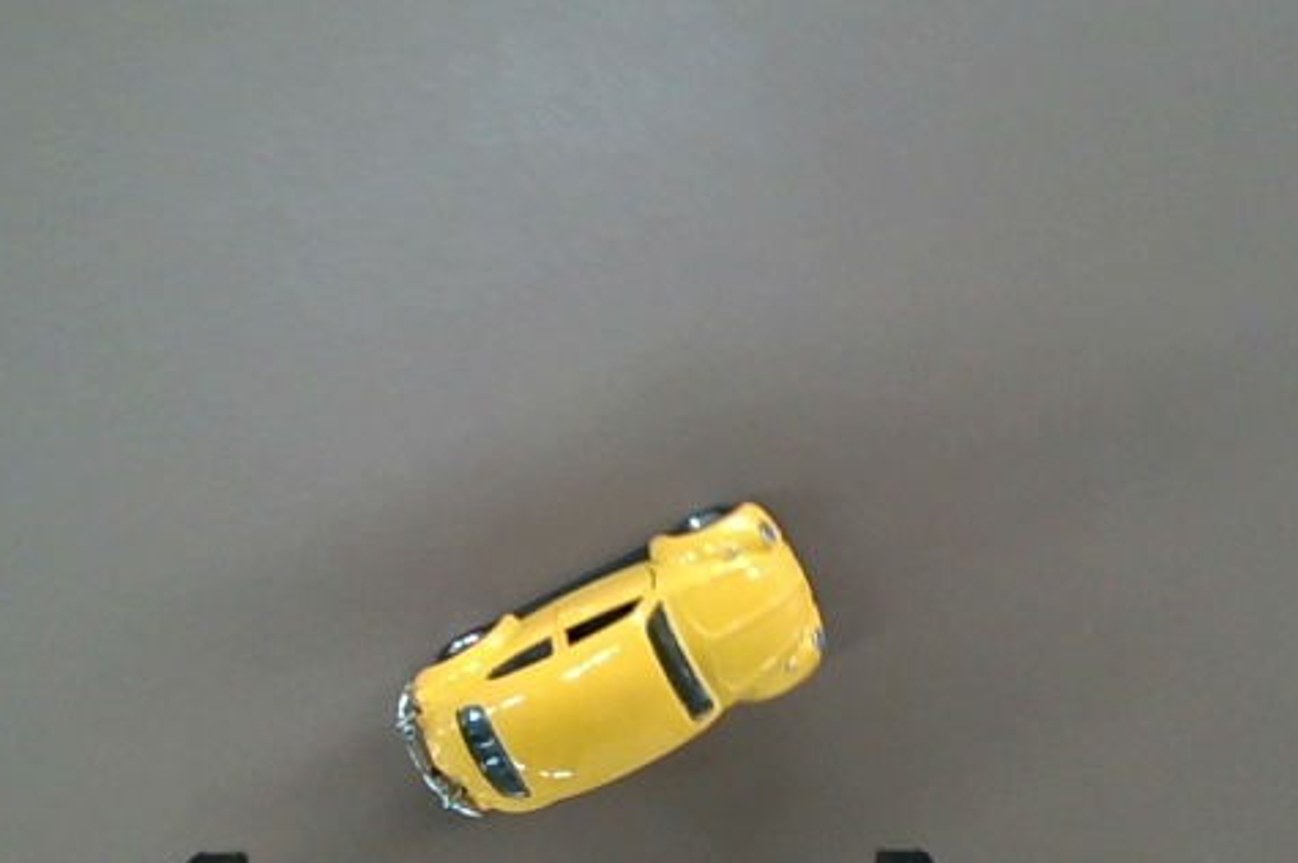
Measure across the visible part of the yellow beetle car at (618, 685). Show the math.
Physical size ≈ 4.8 cm
Edge pixels: (566, 586), (656, 758)
Size in the image = √((656 − 566)² + (758 − 586)²) = 194 px
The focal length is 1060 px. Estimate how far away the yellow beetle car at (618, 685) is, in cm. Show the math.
Depth = focal length × physical size ÷ size in the image = 1060 × 4.8 ÷ 194 = 26.2 cm
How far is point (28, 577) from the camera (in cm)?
27.1
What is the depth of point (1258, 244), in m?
0.274
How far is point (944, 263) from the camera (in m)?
0.271
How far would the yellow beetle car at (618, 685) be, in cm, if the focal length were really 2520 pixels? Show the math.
Depth = focal length × physical size ÷ size in the image = 2520 × 4.8 ÷ 194 = 62.4 cm
